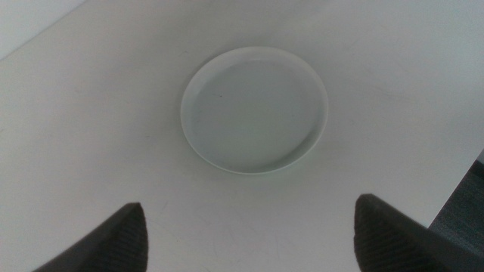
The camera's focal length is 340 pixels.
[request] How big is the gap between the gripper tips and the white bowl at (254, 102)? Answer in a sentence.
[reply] It measures 0.352 m.
